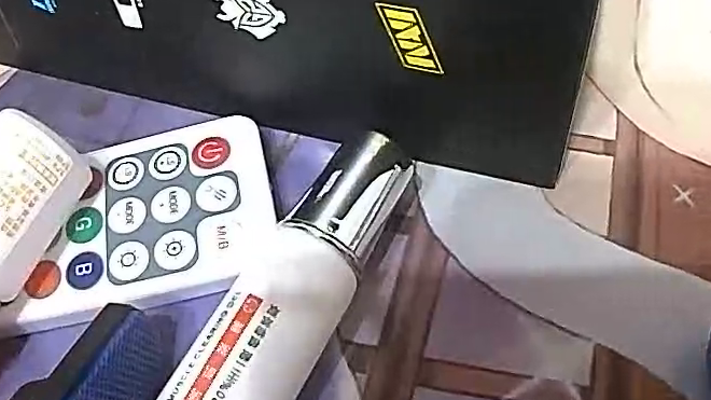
(1) To widen the gap between the silver cap at (366, 179) and the white remote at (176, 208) by moving only the silver cap at (366, 179), should it be shoved right or left in the image?
Solution: right
(2) Looking at this photo's reflection in a mirror, which side of the picture is the white remote on, left or right?
Solution: right
